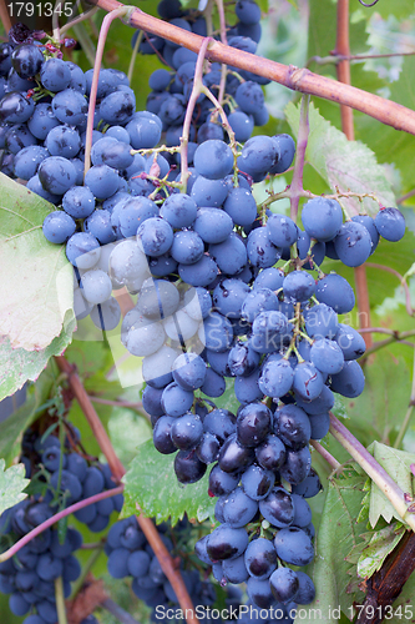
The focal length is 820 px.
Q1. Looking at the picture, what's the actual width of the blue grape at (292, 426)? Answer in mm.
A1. 17

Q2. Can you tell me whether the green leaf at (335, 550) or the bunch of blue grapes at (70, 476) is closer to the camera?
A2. green leaf

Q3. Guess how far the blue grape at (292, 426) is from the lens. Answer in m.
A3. 0.312

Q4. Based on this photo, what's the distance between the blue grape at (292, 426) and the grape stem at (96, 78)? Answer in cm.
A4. 17.2

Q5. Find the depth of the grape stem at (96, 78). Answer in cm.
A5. 35.7

